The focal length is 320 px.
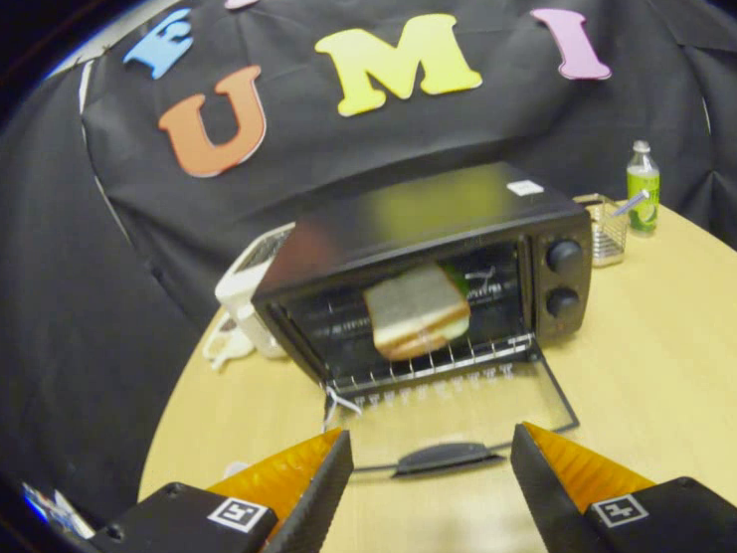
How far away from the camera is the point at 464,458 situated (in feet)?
0.789

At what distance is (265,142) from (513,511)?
0.978 metres

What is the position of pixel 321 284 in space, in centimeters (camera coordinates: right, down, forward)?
(-4.3, 0.8, 29.3)

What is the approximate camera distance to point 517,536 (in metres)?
0.158

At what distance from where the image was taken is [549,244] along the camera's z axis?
0.256 meters

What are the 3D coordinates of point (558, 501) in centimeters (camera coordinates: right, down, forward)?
(5.6, 8.2, 6.2)

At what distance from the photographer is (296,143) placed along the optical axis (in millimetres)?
776

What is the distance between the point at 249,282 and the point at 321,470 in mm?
389

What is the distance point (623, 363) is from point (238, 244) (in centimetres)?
99.1

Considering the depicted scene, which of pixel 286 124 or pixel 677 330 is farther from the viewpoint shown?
pixel 286 124

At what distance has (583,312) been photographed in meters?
0.303

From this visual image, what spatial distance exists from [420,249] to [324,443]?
7.58 inches

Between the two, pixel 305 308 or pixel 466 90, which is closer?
pixel 305 308

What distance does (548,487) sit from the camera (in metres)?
0.072

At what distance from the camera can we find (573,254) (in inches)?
9.64

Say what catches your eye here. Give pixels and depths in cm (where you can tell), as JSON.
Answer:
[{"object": "white appliance", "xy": [242, 293], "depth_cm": 44.7}, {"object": "black toaster oven", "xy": [423, 244], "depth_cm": 27.4}, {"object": "green-labelled bottle", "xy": [640, 181], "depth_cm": 41.3}, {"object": "small clear container", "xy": [608, 232]}, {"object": "wire rack", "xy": [433, 358]}, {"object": "round wooden desk", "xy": [681, 363], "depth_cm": 22.9}]

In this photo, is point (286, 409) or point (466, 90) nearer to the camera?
point (286, 409)

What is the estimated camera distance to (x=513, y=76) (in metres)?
0.620
